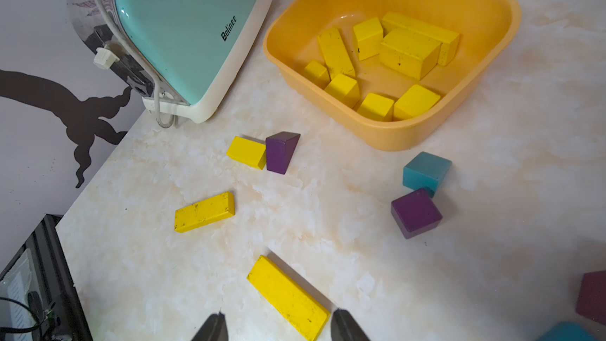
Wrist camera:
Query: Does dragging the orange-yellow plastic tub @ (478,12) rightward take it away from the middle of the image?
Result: yes
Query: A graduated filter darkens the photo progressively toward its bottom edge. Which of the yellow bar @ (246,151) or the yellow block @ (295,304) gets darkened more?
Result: the yellow block
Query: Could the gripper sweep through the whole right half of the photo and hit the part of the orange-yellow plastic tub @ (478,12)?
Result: yes
